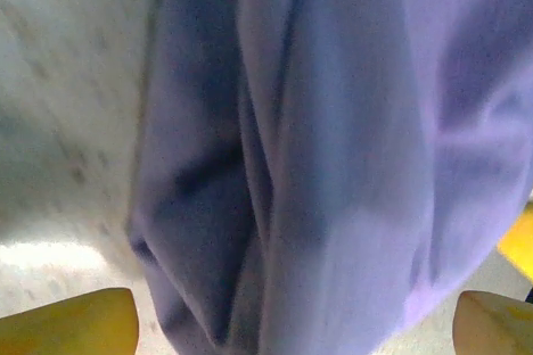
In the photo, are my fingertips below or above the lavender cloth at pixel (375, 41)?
below

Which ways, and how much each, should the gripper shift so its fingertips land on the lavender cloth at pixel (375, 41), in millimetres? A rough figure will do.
18 mm to the right, 49 mm up, 35 mm forward

